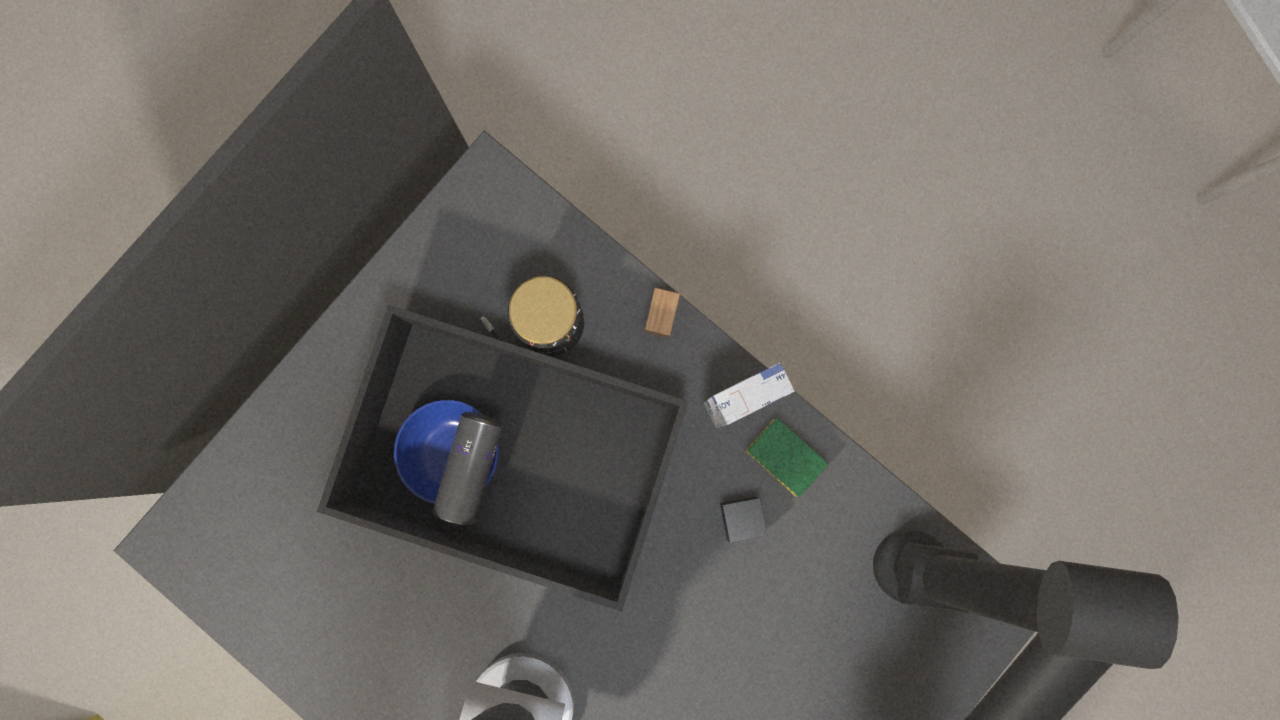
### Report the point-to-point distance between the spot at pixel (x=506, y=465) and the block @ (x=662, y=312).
0.28 metres

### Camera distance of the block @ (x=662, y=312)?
1.40 metres

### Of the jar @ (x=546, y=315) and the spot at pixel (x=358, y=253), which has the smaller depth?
the jar @ (x=546, y=315)

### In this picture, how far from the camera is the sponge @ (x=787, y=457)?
1.39 metres

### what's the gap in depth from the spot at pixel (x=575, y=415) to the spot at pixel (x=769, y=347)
0.92 metres

